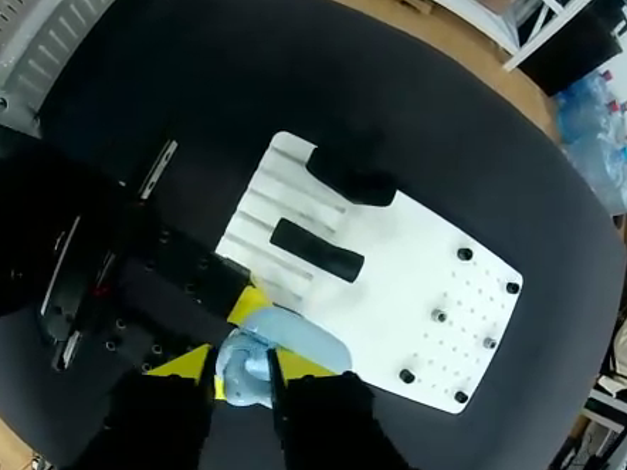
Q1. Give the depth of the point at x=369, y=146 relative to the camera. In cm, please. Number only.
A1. 25.6

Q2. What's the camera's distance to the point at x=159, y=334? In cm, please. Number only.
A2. 11.6

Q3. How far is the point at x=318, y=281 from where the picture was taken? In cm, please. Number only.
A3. 23.7

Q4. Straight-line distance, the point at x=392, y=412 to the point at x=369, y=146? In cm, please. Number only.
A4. 24.7

